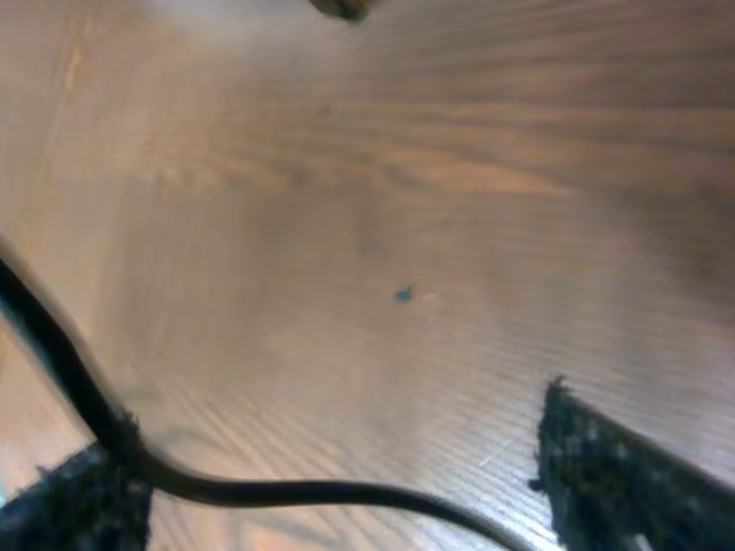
am i right that pixel x=516, y=270 is further from camera than pixel x=244, y=109
(Y/N)
N.
am i right that pixel x=319, y=303 is further from camera than pixel x=545, y=164
(Y/N)
Y.
am i right that pixel x=253, y=328 is further from camera than pixel x=104, y=143
(Y/N)
N.
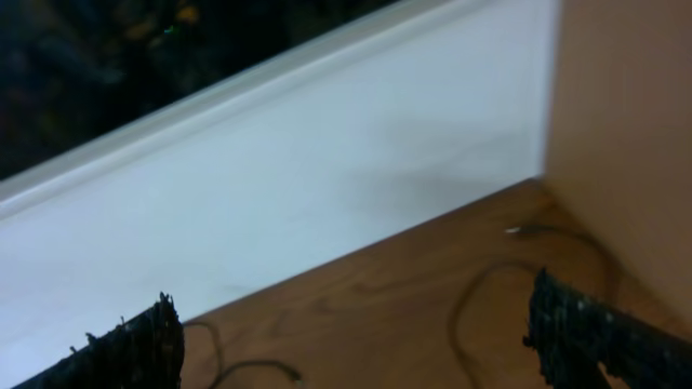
am i right that pixel x=677, y=225 is further from camera than pixel x=134, y=326
(Y/N)
Y.
am i right that pixel x=691, y=270 is further from camera than pixel x=207, y=348
(Y/N)
N.
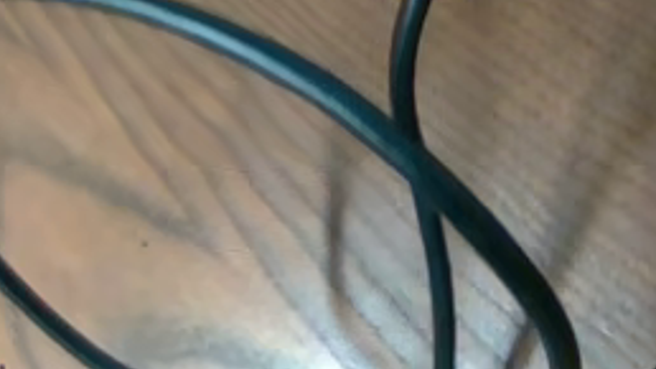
am i right that pixel x=525, y=54 is further from camera than pixel x=95, y=31
(Y/N)
N.
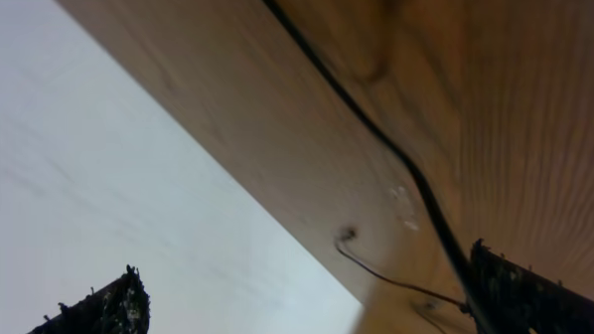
am i right that pixel x=151, y=185 is further from camera than pixel x=31, y=247
(Y/N)
Y.
